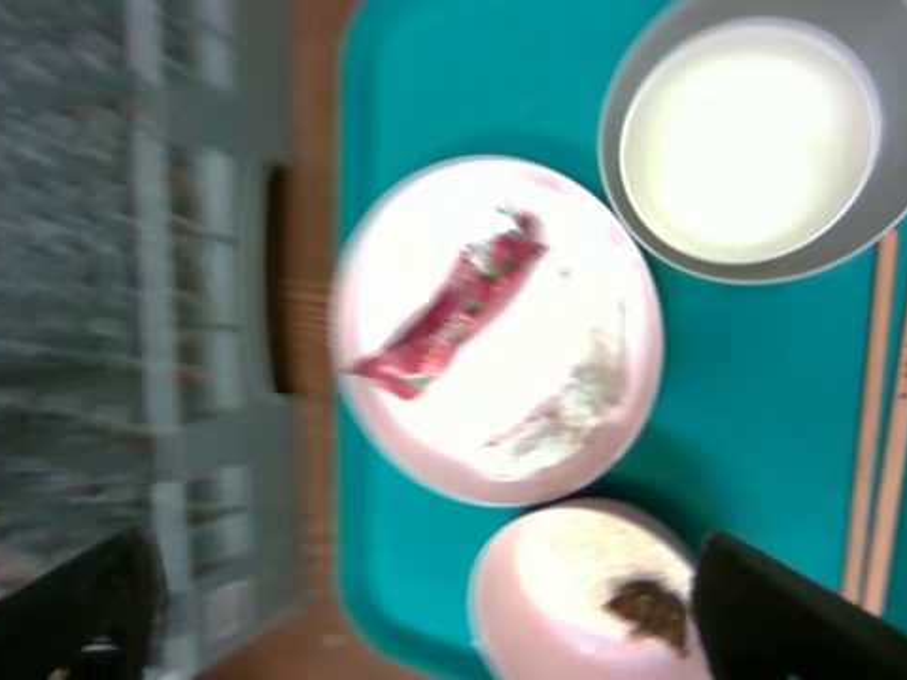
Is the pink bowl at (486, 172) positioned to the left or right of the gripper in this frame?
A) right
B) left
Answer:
A) right
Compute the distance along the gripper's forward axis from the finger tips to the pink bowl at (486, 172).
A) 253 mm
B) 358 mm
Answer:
A) 253 mm
